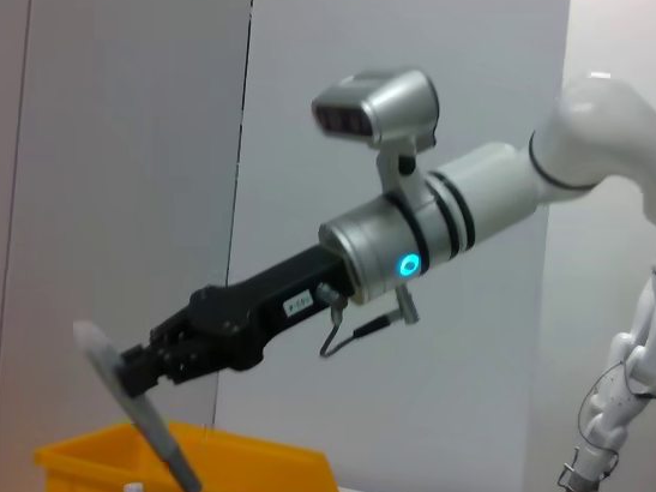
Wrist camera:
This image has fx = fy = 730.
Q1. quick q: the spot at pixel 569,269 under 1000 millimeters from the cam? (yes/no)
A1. no

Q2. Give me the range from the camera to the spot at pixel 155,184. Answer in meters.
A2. around 0.779 meters

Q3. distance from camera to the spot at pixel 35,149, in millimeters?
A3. around 599 millimeters

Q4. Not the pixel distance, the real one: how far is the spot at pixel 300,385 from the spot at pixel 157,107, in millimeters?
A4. around 401 millimeters

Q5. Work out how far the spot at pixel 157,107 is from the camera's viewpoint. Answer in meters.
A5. around 0.770 meters

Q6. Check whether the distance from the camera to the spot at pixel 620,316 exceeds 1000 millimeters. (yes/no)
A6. yes

